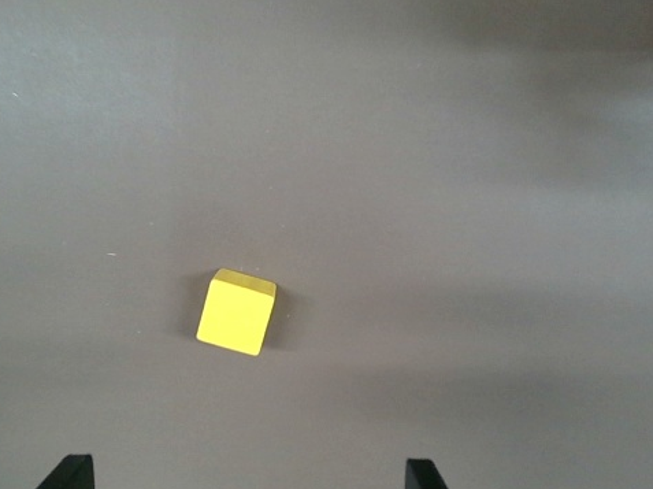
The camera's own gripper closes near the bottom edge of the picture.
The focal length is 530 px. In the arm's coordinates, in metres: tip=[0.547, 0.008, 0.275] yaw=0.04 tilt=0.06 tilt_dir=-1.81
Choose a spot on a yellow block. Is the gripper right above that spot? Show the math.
Yellow block: pixel (238, 303)
Spot straight below the gripper: (276, 305)
Offset right in the picture ≈ -0.028 m
Offset up in the picture ≈ 0.002 m
Picture right, in the arm's axes = (cos(yaw), sin(yaw)) = (cos(0.04), sin(0.04)) = (0.999, 0.040)
Picture up, in the arm's axes = (-sin(yaw), cos(yaw)) = (-0.040, 0.999)
Move = offset right * picture right + offset up * picture up = -0.028 * (0.999, 0.040) + 0.002 * (-0.040, 0.999) = (-0.028, 0.001) m
New position = tip + move = (0.547, 0.008) + (-0.028, 0.001) = (0.519, 0.009) m
Length of the move = sqrt((-0.028)^2 + 0.001^2) = 0.028 m
Lined up (within 0.02 m)? 0.028 >= 0.02, so no
